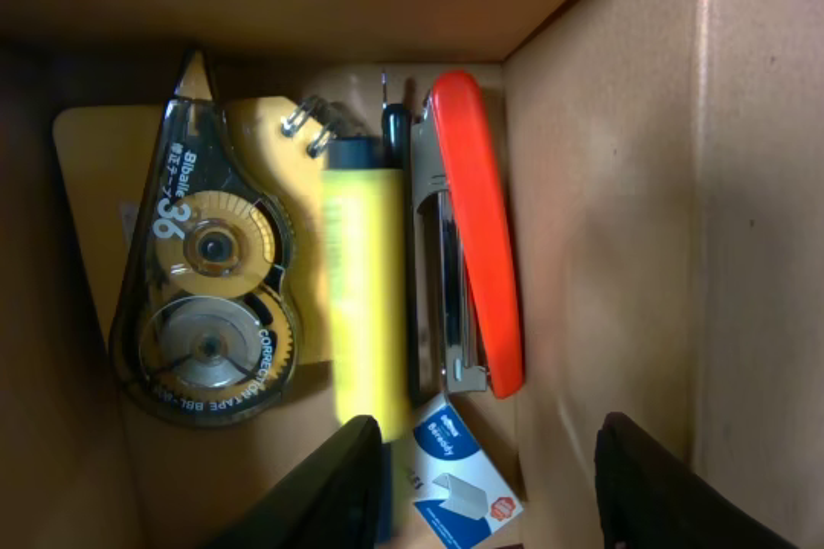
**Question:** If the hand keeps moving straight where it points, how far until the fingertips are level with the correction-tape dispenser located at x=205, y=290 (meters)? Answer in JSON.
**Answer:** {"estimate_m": 0.044}

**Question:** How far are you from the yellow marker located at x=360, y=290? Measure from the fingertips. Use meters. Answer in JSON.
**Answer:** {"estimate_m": 0.065}

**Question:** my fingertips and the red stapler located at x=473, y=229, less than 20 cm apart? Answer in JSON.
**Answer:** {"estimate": true}

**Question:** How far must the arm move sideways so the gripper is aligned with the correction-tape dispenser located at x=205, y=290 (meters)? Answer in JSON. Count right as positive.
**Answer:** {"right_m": -0.073}

